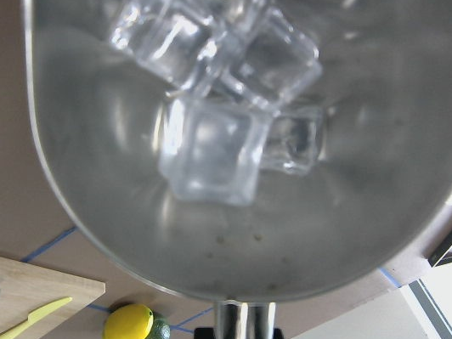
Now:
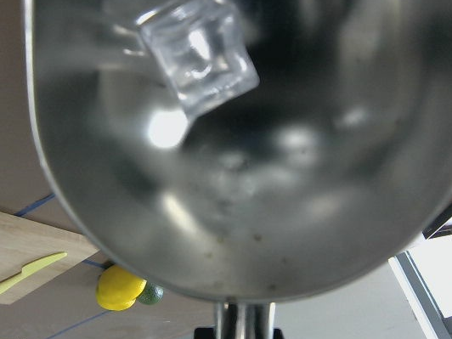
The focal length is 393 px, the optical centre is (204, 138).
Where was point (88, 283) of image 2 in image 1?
[94, 328]
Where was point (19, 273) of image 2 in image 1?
[26, 320]
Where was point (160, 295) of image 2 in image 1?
[166, 338]
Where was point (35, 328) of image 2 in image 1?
out of view
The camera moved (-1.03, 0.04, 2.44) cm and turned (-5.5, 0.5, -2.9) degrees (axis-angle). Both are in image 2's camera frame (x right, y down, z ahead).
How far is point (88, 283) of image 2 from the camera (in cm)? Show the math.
In image 1: (94, 328)
Lens distortion: small
With the camera's turn undone = (94, 328) rotated by (5.5, -0.5, 2.9) degrees = (87, 278)
Shift in y = 278 - 283 = -5 px, too small to triangulate
Depth by eye ≈ 72.0 cm
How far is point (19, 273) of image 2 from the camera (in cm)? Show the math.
In image 1: (26, 320)
Lens distortion: small
With the camera's turn undone = (26, 320) rotated by (5.5, -0.5, 2.9) degrees = (21, 268)
Shift in y = 268 - 273 = -5 px, too small to triangulate
Depth by eye ≈ 59.6 cm
